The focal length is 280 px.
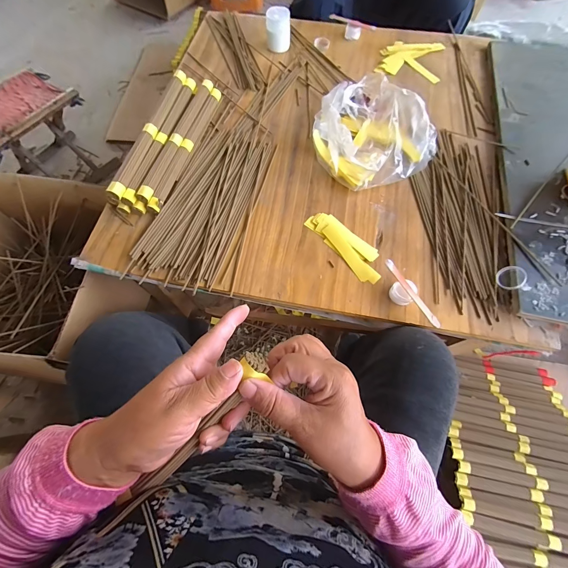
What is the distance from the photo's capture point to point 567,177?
502mm

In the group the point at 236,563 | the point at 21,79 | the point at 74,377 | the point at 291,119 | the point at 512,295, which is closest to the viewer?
the point at 236,563

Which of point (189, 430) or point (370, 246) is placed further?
point (370, 246)

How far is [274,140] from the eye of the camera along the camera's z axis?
22.81 inches

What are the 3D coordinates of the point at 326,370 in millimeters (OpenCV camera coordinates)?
(31, 63, 208)

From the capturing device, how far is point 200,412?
0.648ft

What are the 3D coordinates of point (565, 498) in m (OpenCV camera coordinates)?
(0.601, 0.458, 0.606)

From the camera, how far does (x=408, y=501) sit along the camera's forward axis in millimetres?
206

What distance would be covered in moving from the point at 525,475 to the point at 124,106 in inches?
70.12

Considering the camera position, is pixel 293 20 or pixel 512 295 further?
pixel 293 20

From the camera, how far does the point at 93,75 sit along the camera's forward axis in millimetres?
1317

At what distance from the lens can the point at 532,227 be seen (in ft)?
1.56

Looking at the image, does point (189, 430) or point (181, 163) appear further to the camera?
point (181, 163)

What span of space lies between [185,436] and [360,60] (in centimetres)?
83.8

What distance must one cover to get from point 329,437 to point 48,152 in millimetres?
1461

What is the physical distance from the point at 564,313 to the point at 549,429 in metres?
0.46

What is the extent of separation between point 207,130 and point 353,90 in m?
0.30

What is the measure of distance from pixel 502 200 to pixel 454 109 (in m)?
0.25

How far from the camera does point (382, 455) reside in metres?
0.21

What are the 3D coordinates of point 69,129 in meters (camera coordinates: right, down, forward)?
(-0.873, -0.630, 1.157)

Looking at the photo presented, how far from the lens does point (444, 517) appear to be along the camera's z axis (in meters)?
0.23

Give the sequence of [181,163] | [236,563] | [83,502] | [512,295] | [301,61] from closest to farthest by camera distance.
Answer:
[236,563] → [83,502] → [512,295] → [181,163] → [301,61]

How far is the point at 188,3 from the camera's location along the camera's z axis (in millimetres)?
1473
